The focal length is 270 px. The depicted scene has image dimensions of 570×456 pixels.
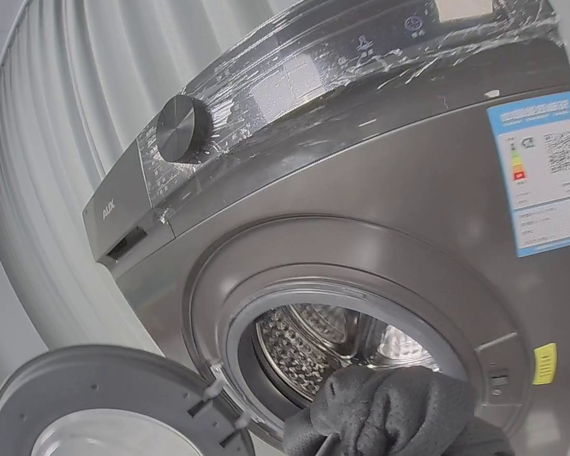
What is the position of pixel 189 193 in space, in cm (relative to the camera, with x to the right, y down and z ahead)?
(-9.4, -3.5, 27.4)

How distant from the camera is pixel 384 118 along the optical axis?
0.175m

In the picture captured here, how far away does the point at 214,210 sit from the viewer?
26.9cm

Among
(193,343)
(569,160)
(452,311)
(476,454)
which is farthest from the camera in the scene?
(193,343)

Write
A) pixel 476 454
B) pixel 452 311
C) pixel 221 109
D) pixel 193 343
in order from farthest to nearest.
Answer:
pixel 193 343, pixel 221 109, pixel 452 311, pixel 476 454

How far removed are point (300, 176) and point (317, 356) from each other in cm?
55.3

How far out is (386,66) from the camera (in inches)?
6.24

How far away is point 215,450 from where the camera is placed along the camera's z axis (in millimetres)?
342

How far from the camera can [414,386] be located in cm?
6.4

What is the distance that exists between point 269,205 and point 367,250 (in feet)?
0.301

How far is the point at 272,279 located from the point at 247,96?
171mm

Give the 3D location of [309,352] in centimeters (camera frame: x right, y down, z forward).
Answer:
(5.2, 30.9, 62.8)

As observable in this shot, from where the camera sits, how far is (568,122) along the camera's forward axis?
4.52 inches

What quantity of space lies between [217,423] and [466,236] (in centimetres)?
42.4

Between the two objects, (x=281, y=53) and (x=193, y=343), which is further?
(x=193, y=343)

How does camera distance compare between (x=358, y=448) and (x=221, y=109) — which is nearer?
(x=358, y=448)

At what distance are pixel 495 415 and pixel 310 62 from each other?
0.394 metres

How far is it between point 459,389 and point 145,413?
423mm

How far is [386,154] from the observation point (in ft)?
0.599

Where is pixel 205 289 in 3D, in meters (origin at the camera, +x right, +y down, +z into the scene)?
(-0.100, 0.072, 0.331)

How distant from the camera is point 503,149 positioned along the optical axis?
0.469 feet

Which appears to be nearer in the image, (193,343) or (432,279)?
(432,279)

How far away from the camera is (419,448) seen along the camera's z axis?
0.163 ft
